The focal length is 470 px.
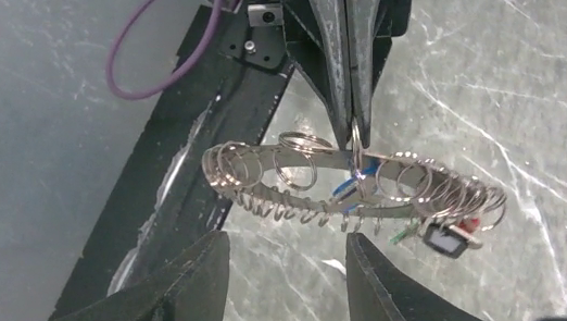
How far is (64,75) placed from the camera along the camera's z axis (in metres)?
0.536

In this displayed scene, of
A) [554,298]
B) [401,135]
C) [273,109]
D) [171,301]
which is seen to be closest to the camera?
[171,301]

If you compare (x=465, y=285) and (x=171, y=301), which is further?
(x=465, y=285)

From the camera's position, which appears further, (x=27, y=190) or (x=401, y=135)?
(x=27, y=190)

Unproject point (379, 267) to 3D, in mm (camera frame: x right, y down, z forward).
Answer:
(23, 25, 109)

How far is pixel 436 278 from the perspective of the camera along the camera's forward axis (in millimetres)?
411

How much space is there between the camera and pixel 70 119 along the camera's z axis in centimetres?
51.8

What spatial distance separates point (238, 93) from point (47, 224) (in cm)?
23.7

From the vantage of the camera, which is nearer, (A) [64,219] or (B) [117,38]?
(A) [64,219]

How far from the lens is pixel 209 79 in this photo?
0.504 meters

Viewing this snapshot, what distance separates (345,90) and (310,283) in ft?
0.947

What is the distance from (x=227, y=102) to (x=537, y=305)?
1.141 ft

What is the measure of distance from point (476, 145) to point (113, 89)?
378 mm

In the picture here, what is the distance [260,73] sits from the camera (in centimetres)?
49.9

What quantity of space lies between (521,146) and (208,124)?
1.006ft

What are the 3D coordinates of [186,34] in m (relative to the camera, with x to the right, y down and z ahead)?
(-0.105, -0.137, 0.525)

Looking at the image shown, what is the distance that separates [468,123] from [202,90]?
27.0 cm

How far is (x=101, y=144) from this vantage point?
0.502 metres

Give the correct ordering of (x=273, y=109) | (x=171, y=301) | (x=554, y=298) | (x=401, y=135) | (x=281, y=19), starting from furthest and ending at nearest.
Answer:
(x=273, y=109)
(x=401, y=135)
(x=554, y=298)
(x=281, y=19)
(x=171, y=301)

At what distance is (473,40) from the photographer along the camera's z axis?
1.552 ft

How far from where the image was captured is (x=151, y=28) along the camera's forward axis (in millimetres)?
535

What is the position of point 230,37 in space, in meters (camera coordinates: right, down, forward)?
(-0.055, -0.130, 0.510)

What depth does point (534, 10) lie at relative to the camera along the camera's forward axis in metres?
0.472
